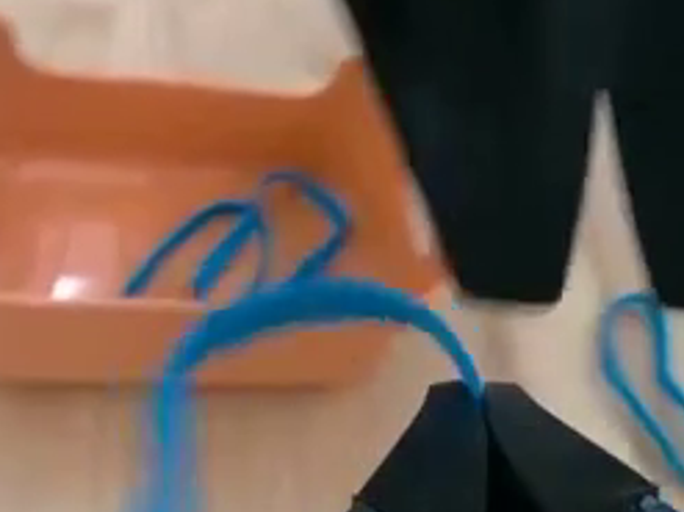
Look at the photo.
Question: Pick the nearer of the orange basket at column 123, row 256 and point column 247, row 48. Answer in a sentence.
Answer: Looking at the orange basket at column 123, row 256 and point column 247, row 48, the camera sits closer to the orange basket at column 123, row 256.

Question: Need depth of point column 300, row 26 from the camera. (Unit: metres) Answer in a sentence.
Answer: Point column 300, row 26 appears at a camera distance of 0.386 metres.

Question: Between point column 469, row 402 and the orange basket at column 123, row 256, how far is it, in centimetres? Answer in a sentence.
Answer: The vector from the orange basket at column 123, row 256 to point column 469, row 402 has a length of 21.2 centimetres.

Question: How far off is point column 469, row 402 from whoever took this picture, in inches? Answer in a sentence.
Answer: Along the camera's viewing axis, point column 469, row 402 is 3.9 inches out.

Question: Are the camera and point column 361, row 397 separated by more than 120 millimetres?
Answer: Yes

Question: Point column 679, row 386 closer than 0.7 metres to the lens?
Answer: Yes

